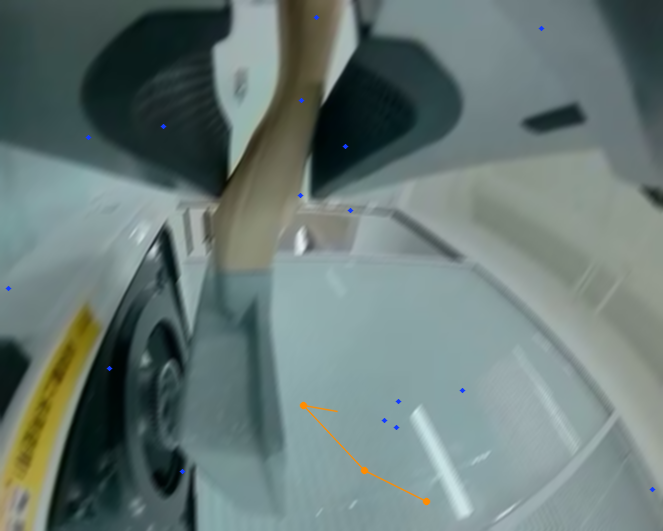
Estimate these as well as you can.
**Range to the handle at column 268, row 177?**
96 millimetres

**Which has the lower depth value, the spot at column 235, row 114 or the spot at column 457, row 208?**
the spot at column 235, row 114

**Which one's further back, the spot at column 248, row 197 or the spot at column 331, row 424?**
the spot at column 331, row 424

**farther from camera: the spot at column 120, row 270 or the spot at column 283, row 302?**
the spot at column 283, row 302

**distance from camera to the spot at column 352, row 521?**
326 millimetres

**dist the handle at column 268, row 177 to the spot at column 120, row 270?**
81 millimetres

